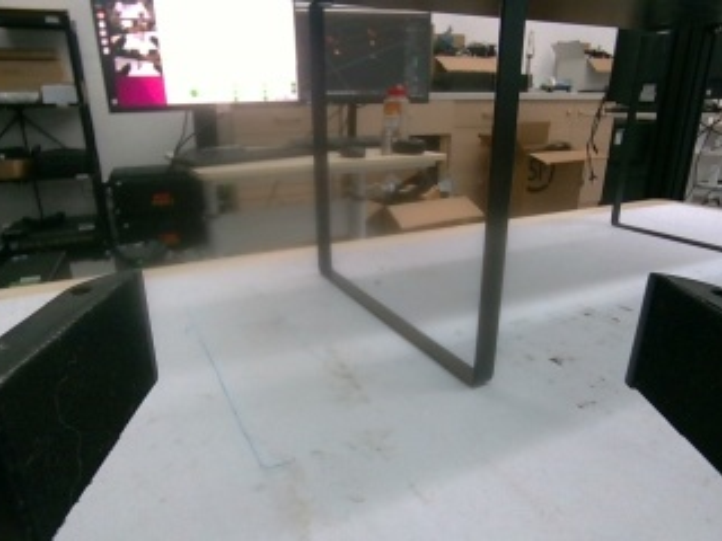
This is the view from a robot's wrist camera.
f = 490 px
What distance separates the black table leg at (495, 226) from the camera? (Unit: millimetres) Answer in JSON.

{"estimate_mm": 220}

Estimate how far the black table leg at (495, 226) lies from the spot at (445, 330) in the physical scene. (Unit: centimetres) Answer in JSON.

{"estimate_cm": 10.7}

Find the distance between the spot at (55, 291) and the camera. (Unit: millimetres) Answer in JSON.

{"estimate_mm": 374}

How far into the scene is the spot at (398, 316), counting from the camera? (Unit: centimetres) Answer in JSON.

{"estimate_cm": 32.4}

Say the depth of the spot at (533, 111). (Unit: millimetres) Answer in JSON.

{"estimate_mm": 2976}

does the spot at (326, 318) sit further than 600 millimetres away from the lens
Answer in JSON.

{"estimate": false}

